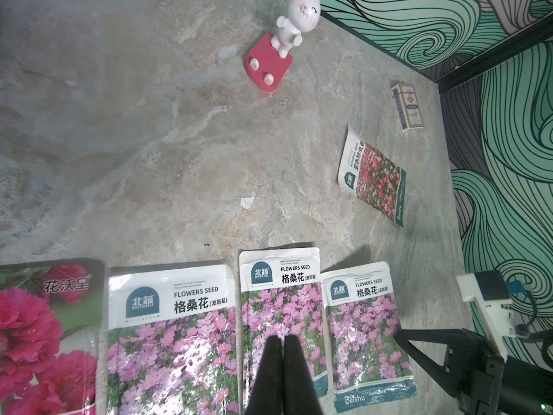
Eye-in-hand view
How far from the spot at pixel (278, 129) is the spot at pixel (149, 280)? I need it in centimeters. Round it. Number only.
23
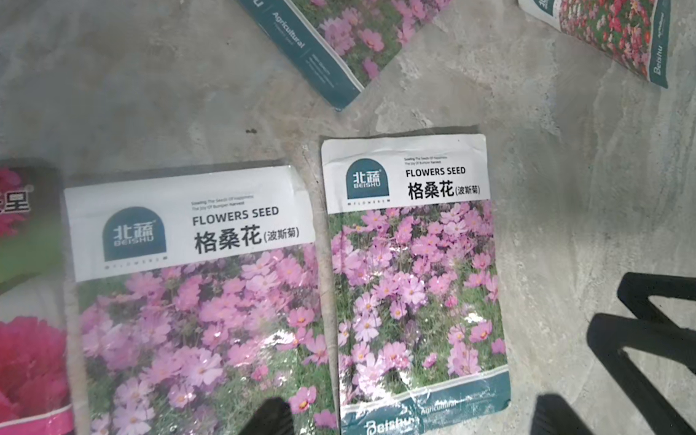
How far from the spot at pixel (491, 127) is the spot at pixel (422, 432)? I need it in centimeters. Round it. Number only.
19
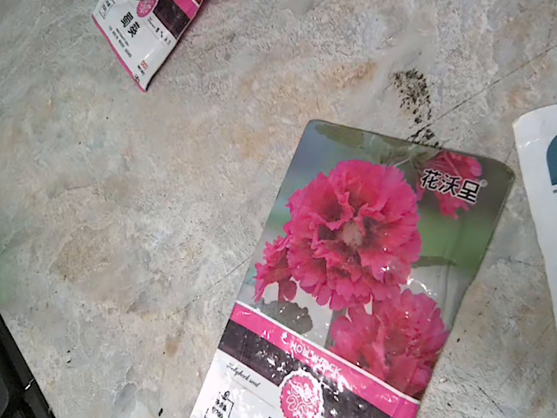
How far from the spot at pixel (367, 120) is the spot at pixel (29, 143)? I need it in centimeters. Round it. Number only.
30
